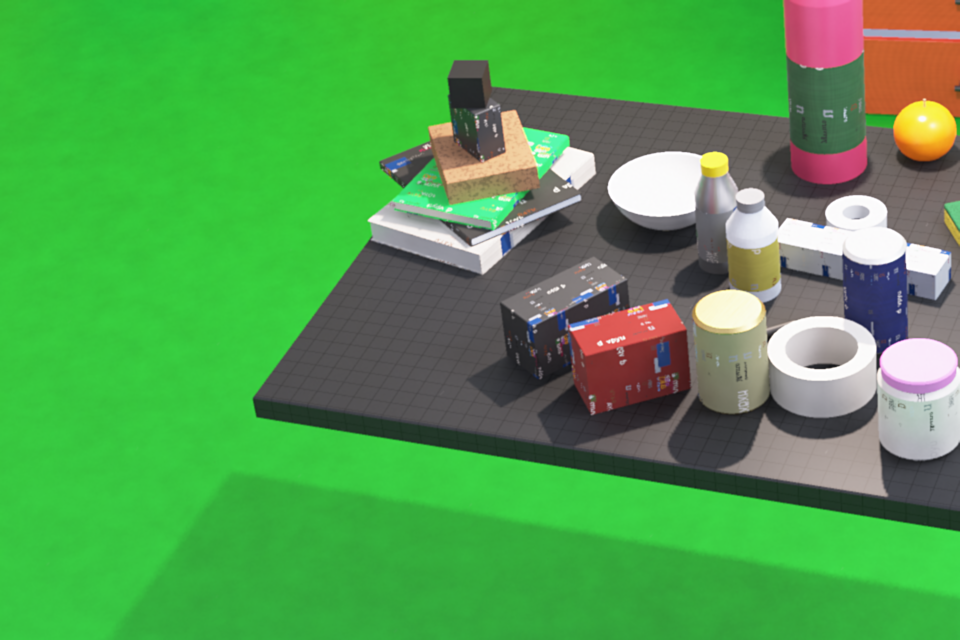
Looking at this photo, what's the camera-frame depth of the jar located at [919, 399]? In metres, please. The camera is 2.46 m from the jar located at [919, 399].
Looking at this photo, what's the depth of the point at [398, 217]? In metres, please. The camera is 2.93 m from the point at [398, 217].
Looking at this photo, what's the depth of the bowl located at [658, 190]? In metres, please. The camera is 2.95 m from the bowl located at [658, 190].
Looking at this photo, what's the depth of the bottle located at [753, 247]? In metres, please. The camera is 2.72 m from the bottle located at [753, 247].
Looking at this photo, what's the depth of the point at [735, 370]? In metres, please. The camera is 2.57 m from the point at [735, 370].
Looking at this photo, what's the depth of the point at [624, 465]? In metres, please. The camera is 2.58 m from the point at [624, 465].
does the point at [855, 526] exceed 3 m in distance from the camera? Yes.
